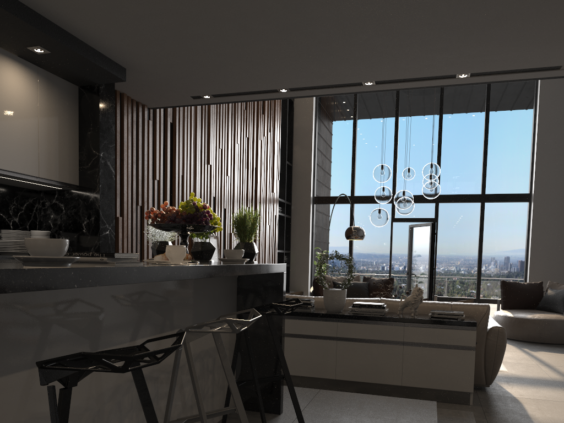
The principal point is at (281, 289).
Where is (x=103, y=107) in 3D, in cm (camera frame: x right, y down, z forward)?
(-146, -149, 394)

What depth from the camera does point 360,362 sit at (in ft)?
13.9

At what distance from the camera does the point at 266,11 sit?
113 inches

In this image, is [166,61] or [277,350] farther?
[166,61]

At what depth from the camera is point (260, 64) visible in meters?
3.66

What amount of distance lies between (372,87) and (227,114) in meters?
2.98

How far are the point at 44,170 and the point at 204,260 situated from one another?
5.68 ft

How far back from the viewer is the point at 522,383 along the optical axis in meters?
4.76

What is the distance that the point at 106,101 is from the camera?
13.1ft

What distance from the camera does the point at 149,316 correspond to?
203 centimetres

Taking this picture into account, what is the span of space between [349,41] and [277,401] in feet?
7.92

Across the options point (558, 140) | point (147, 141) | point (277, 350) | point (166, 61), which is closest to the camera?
point (277, 350)

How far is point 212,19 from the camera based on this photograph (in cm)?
298

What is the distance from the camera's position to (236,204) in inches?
276

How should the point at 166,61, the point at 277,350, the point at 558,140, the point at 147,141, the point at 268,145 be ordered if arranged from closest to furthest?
1. the point at 277,350
2. the point at 166,61
3. the point at 147,141
4. the point at 268,145
5. the point at 558,140

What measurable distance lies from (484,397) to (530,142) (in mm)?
6927

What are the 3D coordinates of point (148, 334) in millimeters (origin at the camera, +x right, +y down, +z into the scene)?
(-561, 185, 2025)

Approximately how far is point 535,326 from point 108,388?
22.7ft

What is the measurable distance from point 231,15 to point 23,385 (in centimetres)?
251

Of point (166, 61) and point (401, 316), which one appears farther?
point (401, 316)

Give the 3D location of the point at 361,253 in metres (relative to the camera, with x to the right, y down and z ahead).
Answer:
(1.69, -0.78, 10.29)

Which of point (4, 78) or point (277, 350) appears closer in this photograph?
point (277, 350)

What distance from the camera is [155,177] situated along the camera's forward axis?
4.95m
